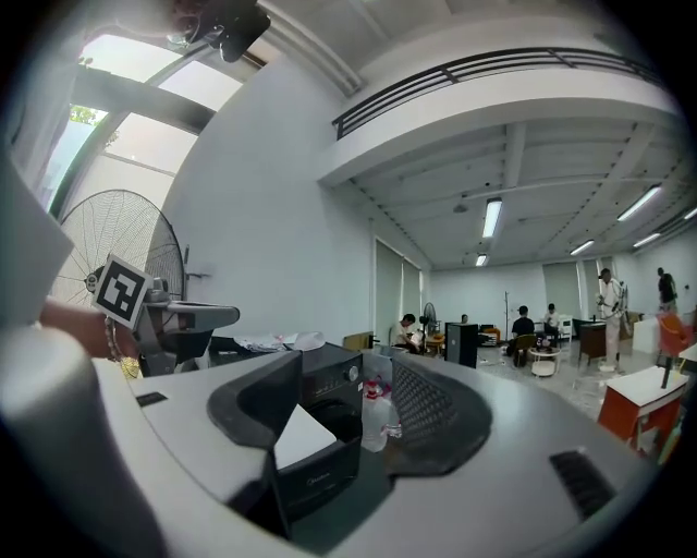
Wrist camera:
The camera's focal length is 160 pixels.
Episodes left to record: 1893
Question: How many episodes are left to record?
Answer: 1893 episodes

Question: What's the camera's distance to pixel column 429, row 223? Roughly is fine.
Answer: 9 feet

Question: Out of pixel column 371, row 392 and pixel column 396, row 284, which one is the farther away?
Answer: pixel column 396, row 284

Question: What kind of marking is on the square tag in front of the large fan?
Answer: a black and white fiducial marker

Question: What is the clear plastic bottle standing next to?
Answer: a black appliance

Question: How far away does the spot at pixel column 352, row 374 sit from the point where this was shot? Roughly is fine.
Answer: 2 feet

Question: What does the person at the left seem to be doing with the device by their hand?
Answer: holding or operating a gripper

